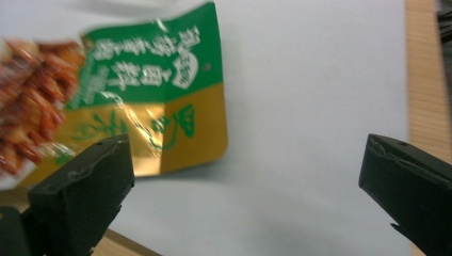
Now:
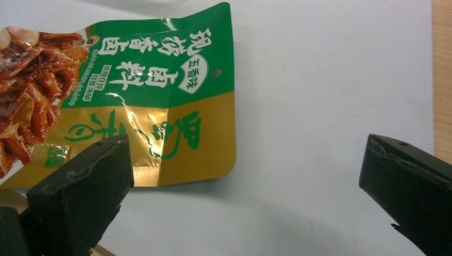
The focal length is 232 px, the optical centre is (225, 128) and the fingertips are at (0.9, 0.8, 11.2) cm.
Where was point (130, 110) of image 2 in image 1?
[129, 108]
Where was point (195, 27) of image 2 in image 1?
[184, 27]
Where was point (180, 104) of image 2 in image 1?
[175, 97]
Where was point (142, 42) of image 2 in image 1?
[135, 45]
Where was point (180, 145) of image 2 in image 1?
[177, 135]
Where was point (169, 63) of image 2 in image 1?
[162, 62]
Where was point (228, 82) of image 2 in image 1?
[217, 75]
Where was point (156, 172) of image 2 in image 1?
[157, 162]
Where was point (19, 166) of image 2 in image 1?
[32, 167]
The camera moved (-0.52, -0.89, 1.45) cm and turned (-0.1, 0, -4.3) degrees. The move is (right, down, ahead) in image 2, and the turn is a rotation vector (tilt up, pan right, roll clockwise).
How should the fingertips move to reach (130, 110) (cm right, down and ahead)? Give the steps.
In image 1: (129, 108)
Lens distortion: small
Corrected for the turn = (129, 108) rotated by (0.1, 0, 4.3) degrees = (131, 100)
Disparity in y = 100 - 110 = -10 px
Pixels from centre = 100 - 128 = -28 px
Depth = (focal length · move down - pixels from centre · move ahead) / disparity = (232 · (-0.89) - (-28) · 1.45) / (-10) = (-206.48 - (-40.6)) / (-10) = -165.88 / (-10) = 16.6 cm
Right of the camera = (x - centre x) · depth / focal length = (130 - 225) · 16.6 / 232 = -6.8 cm
Down from the camera = (y - centre y) · depth / focal length = (110 - 128) · 16.6 / 232 = -1.3 cm
Offset = (right, down, depth) - fingertips = (-6.8, -1.3, 16.6) - (0.9, 0.8, 11.2) = (-7.7, -2.1, 5.4) cm
Is that point where the fingertips would close? no
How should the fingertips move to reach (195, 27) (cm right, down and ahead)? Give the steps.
In image 1: (184, 27)
Lens distortion: small
Corrected for the turn = (184, 27) rotated by (0.1, 0, 4.3) degrees = (192, 24)
Disparity in x = 192 - 195 = -3 px, too small to triangulate
Depth ≈ 21.0 cm
Right of the camera = (x - centre x) · depth / focal length = (195 - 225) · 21.0 / 232 = -2.7 cm
Down from the camera = (y - centre y) · depth / focal length = (27 - 128) · 21.0 / 232 = -9.1 cm
Offset = (right, down, depth) - fingertips = (-2.7, -9.1, 21.0) - (0.9, 0.8, 11.2) = (-3.6, -9.9, 9.8) cm
Is that point where the fingertips would close? no
